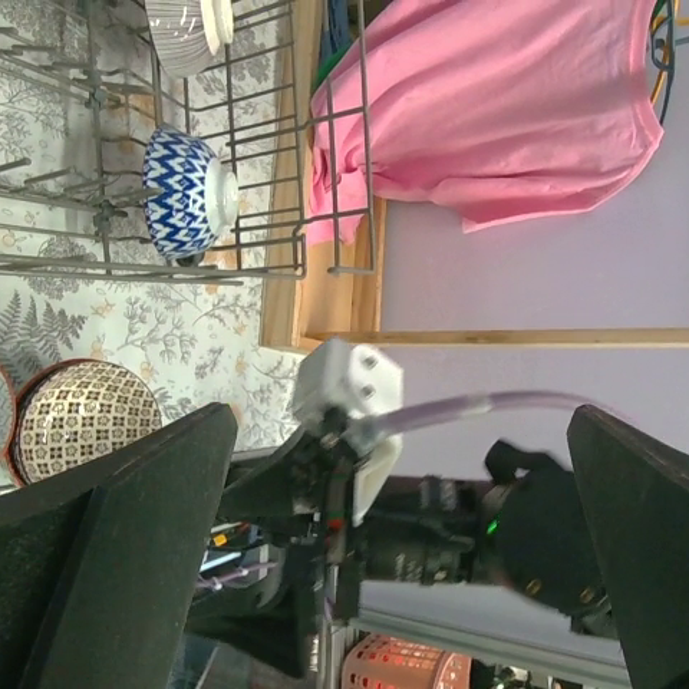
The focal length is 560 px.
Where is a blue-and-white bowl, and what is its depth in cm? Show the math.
Location: (195, 208)
Endpoints: (189, 135), (194, 254)
Size in the image = sqrt((194 - 189)^2 + (254 - 135)^2) = 119 px
True size: about 10.2 cm
Depth = focal length * true size / size in the image = 560 * 10.2 / 119 = 48.0 cm
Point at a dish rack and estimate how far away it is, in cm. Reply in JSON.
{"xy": [81, 200], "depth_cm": 49.6}
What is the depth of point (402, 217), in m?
0.958
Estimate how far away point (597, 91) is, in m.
0.721
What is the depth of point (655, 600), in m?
0.101
